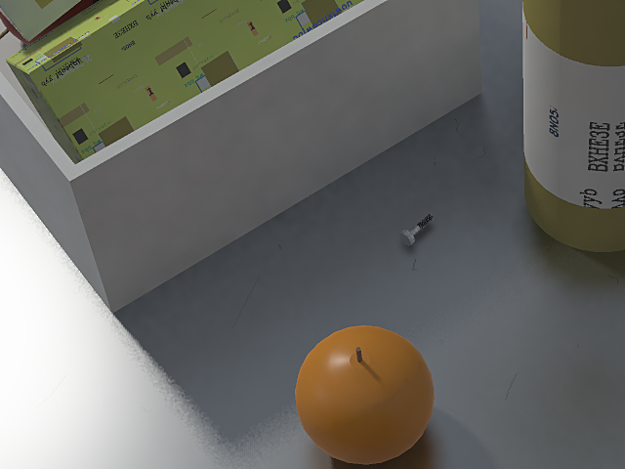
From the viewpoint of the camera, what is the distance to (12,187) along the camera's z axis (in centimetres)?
111.0

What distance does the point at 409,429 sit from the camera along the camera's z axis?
3.077ft

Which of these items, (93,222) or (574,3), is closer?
(574,3)

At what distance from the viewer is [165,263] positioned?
104.6cm

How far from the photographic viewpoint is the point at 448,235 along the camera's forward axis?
3.471ft

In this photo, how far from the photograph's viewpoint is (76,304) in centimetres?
105.4

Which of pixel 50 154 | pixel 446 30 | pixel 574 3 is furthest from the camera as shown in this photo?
pixel 446 30

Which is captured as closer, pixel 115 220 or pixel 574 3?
pixel 574 3

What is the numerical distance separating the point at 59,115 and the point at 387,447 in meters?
0.254

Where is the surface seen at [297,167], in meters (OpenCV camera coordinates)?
(-0.009, -0.038, 1.060)

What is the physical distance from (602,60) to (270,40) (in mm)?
208

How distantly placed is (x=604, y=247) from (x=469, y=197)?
0.085m

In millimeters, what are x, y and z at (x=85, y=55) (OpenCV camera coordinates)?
(-122, -97, 1005)

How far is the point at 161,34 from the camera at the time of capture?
3.337ft

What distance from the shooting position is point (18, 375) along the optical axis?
3.377ft

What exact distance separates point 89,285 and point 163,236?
6.2cm

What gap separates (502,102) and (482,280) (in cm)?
13.1

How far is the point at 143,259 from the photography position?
1.032 meters

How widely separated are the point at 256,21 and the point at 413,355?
8.48 inches

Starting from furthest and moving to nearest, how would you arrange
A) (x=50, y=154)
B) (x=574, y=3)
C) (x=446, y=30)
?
(x=446, y=30) → (x=50, y=154) → (x=574, y=3)

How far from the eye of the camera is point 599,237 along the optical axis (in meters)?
1.031

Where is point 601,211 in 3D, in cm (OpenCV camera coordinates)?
(15.6, -1.2, 101.2)

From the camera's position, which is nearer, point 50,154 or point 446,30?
point 50,154
